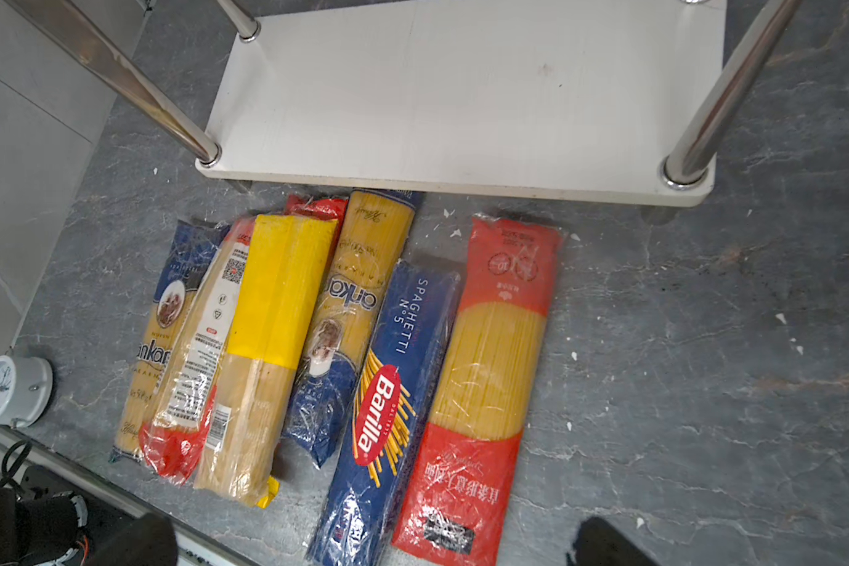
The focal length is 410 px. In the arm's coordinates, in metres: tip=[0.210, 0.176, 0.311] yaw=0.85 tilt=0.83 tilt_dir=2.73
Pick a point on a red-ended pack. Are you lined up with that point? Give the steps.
Red-ended pack: at (463, 478)
Where the gripper would land if lowered vertically: (475, 466)
Error right in the image ~ -0.011 m
Error up in the image ~ -0.009 m
Image right, in the arm's axes = (cos(yaw), sin(yaw)) = (cos(0.85), sin(0.85)) = (0.660, 0.751)
Image up, in the arm's axes = (-sin(yaw), cos(yaw)) = (-0.751, 0.660)
Move = error right * image right + error up * image up = -0.011 * (0.660, 0.751) + (-0.009) * (-0.751, 0.660) = (-0.001, -0.014) m
New position = tip + move = (0.210, 0.176) + (-0.001, -0.014) = (0.209, 0.162) m
Length of the move = sqrt((-0.001)**2 + (-0.014)**2) = 0.014 m
Lined up (within 0.02 m)? 0.014 < 0.02, so yes
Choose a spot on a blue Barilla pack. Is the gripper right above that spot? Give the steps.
Blue Barilla pack: at (409, 342)
Where the gripper would land if lowered vertically: (475, 466)
Error right in the image ~ -0.049 m
Error up in the image ~ 0.098 m
Image right, in the arm's axes = (cos(yaw), sin(yaw)) = (cos(0.85), sin(0.85)) = (0.660, 0.751)
Image up, in the arm's axes = (-sin(yaw), cos(yaw)) = (-0.751, 0.660)
Move = error right * image right + error up * image up = -0.049 * (0.660, 0.751) + 0.098 * (-0.751, 0.660) = (-0.106, 0.028) m
New position = tip + move = (0.210, 0.176) + (-0.106, 0.028) = (0.104, 0.204) m
Length of the move = sqrt((-0.106)**2 + 0.028**2) = 0.110 m
Lined up (within 0.02 m)? 0.110 >= 0.02, so no
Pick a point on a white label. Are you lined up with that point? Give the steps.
White label: at (191, 385)
Where the gripper would land if lowered vertically: (475, 466)
Error right in the image ~ -0.285 m
Error up in the image ~ 0.072 m
Image right, in the arm's axes = (cos(yaw), sin(yaw)) = (cos(0.85), sin(0.85)) = (0.660, 0.751)
Image up, in the arm's axes = (-sin(yaw), cos(yaw)) = (-0.751, 0.660)
Move = error right * image right + error up * image up = -0.285 * (0.660, 0.751) + 0.072 * (-0.751, 0.660) = (-0.242, -0.167) m
New position = tip + move = (0.210, 0.176) + (-0.242, -0.167) = (-0.032, 0.009) m
Length of the move = sqrt((-0.242)**2 + (-0.167)**2) = 0.294 m
Lined up (within 0.02 m)? 0.294 >= 0.02, so no
